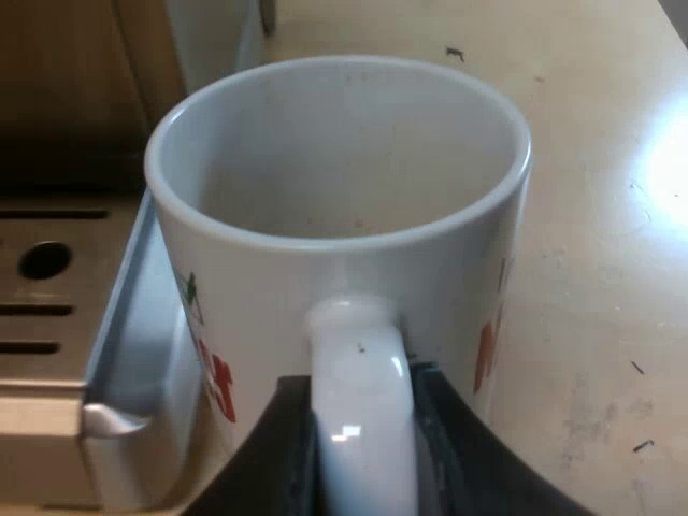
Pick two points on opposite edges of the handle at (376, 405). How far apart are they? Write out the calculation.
Actual size ≈ 1.5 cm
Edges: (311, 409), (414, 403)
Size in pixels = √((414 − 311)² + (409 − 403)²) = 103 px
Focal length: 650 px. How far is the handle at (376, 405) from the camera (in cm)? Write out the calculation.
Distance = focal length × actual size / size in pixels = 650 × 1.5 / 103 = 9.5 cm
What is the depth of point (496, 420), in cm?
26.7
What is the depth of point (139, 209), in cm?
26.5
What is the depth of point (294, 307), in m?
0.124
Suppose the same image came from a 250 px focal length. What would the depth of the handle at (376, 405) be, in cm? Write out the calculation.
Distance = focal length × actual size / size in pixels = 250 × 1.5 / 103 = 3.6 cm
